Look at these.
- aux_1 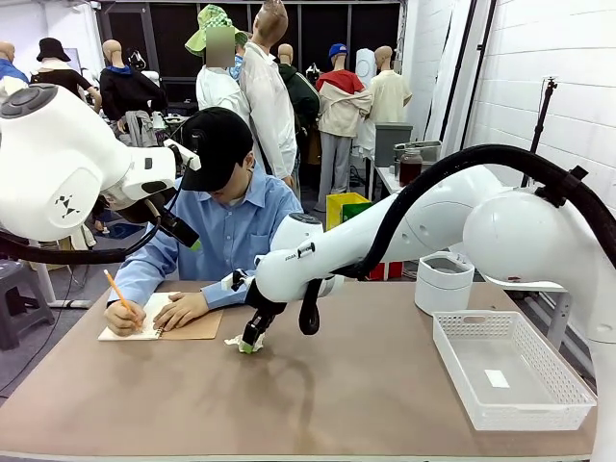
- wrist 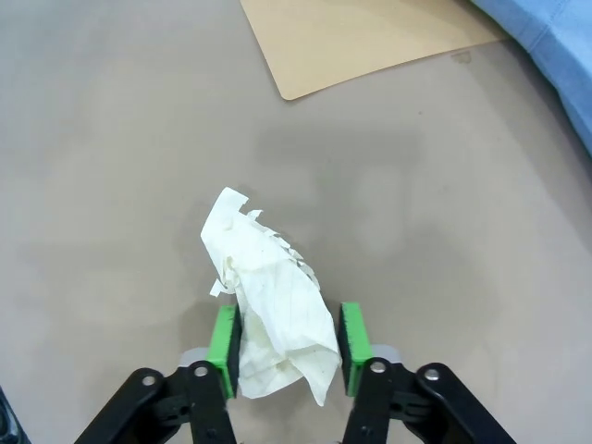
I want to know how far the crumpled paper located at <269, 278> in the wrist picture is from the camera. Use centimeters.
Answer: 12.5 cm
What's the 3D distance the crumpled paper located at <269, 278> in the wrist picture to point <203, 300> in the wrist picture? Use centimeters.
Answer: 5.8 cm
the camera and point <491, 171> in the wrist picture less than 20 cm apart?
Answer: yes
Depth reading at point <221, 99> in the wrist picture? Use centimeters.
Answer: 16.1 cm
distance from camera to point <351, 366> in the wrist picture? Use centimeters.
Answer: 10.5 cm
